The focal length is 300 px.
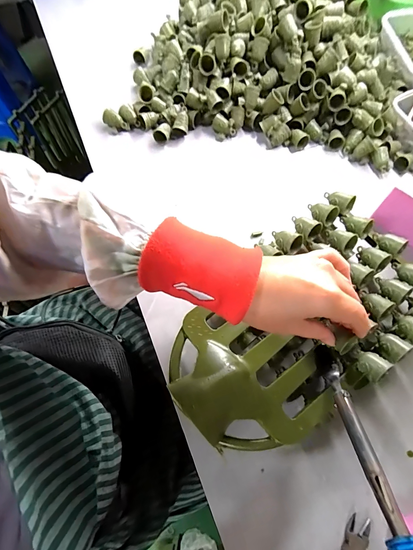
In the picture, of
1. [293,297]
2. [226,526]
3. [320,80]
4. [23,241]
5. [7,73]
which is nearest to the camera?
[293,297]

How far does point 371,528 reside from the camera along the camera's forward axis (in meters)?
0.277

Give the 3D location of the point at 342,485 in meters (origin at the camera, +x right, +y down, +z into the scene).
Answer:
(0.154, 0.239, 0.299)

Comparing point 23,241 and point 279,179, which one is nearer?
point 23,241

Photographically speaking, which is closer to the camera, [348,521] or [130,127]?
[348,521]

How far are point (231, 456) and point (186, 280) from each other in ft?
0.729

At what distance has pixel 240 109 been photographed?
1.705ft

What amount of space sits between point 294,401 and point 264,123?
1.416ft

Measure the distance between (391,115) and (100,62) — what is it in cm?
77.3

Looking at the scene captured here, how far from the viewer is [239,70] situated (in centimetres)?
51.3

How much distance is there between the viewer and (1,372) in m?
0.294

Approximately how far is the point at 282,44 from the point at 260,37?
0.038m

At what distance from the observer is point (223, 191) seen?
1.828ft

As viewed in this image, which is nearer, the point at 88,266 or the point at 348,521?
the point at 88,266

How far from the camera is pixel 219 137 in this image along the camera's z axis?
0.533m

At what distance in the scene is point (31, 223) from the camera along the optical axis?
0.800ft

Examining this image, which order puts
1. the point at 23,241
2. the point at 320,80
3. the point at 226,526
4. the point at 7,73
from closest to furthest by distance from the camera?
the point at 23,241 → the point at 226,526 → the point at 320,80 → the point at 7,73

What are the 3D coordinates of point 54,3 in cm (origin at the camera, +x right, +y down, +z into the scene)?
(-34.0, -59.3, 76.8)

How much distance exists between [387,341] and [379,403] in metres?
0.102

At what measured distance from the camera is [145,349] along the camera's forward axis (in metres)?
0.491

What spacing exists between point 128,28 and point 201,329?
0.844 metres

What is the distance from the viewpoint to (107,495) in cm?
32.4

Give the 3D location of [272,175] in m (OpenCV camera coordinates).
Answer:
(0.116, -0.167, 0.548)
